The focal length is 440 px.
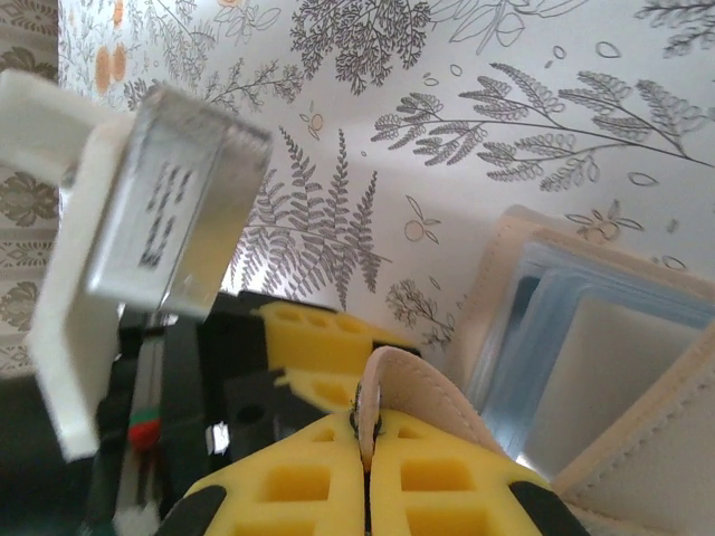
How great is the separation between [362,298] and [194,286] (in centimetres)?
10.5

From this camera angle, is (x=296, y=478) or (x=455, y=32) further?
(x=455, y=32)

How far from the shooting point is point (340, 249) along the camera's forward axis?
195 millimetres

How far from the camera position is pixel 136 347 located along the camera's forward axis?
5.02 inches

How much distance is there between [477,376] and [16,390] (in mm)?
131

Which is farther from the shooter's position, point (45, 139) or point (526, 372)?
point (526, 372)

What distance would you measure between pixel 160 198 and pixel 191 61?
0.781 feet

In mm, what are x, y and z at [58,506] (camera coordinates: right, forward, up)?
(-65, 92, -51)

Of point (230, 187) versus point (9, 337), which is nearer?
point (230, 187)

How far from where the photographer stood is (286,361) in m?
0.147

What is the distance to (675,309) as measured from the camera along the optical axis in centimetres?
11.2

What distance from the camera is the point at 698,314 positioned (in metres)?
0.108

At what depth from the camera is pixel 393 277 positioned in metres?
0.175

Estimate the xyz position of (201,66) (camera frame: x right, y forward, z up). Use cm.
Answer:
(-9.8, 26.6, 12.4)

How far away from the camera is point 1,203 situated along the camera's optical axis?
510mm

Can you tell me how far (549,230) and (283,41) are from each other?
0.159 metres

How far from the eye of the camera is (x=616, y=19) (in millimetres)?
117

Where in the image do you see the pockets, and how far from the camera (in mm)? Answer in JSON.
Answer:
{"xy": [536, 324], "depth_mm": 132}
